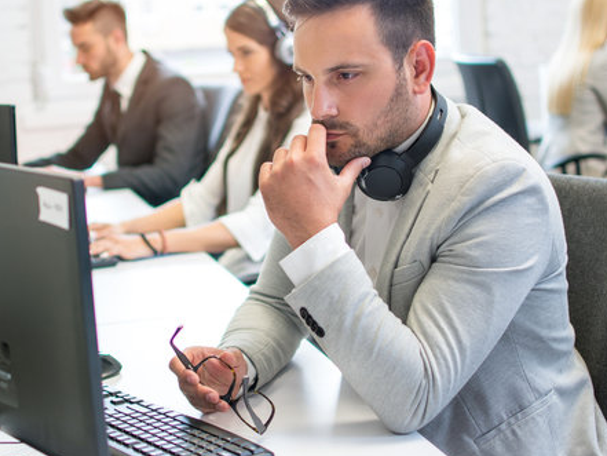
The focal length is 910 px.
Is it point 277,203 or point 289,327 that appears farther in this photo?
point 289,327

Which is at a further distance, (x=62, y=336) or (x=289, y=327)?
(x=289, y=327)

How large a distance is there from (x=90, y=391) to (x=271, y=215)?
1.40 feet

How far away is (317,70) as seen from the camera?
122 centimetres

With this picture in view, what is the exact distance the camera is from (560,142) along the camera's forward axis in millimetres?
3885

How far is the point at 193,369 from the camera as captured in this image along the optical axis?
1.21 metres

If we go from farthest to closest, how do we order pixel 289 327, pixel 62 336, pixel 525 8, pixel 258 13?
pixel 525 8, pixel 258 13, pixel 289 327, pixel 62 336

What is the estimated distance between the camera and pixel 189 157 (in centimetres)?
330

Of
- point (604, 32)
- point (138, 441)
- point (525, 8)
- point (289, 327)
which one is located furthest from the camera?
point (525, 8)

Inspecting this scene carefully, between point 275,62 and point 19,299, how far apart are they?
158 centimetres

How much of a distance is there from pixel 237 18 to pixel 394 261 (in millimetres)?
1346

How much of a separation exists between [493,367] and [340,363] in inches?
9.0

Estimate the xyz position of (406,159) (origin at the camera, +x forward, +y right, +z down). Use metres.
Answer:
(1.22, 0.14, -0.09)

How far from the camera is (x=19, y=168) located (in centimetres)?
79

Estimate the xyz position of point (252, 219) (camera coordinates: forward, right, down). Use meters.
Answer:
(2.22, -0.12, -0.02)

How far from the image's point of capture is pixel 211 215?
2.60 meters

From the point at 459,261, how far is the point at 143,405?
1.43 ft

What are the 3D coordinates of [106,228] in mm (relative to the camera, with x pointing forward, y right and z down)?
(2202, -481, 0)

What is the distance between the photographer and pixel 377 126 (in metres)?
1.23

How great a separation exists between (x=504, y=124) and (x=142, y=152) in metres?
1.42

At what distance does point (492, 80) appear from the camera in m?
3.62

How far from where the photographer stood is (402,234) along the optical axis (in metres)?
1.21

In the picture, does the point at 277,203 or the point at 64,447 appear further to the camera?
the point at 277,203
